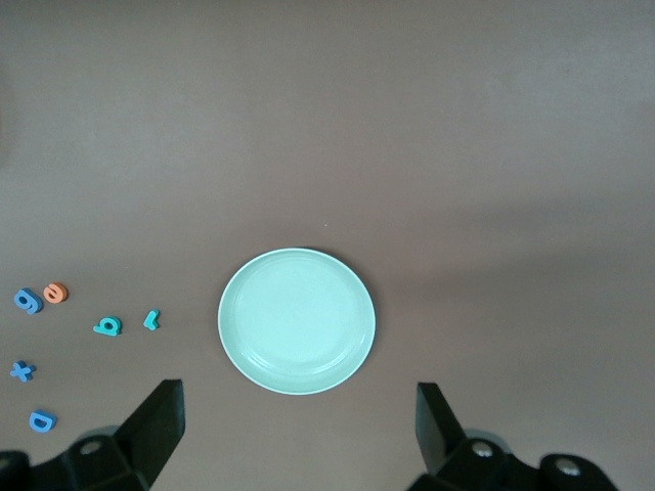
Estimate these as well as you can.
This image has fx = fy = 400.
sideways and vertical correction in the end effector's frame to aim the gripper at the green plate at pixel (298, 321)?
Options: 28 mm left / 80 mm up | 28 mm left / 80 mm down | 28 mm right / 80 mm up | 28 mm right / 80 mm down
28 mm left / 80 mm down

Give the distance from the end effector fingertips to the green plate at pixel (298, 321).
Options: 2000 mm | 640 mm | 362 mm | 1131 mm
362 mm

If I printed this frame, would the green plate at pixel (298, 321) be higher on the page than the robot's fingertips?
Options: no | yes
yes

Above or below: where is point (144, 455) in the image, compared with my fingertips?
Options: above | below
below

